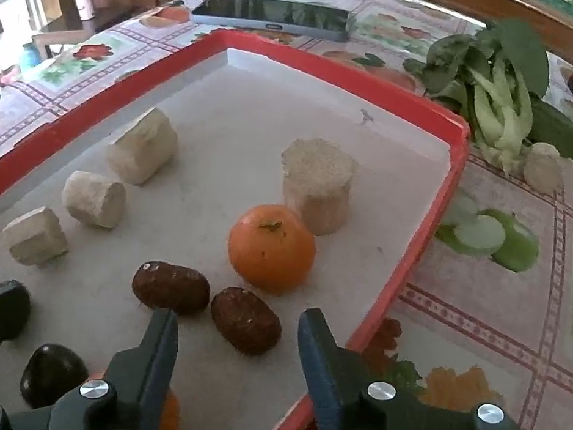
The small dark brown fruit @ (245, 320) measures 0.02 m across.
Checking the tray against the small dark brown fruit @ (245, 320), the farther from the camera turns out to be the tray.
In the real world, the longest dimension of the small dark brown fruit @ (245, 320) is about 0.03 m.
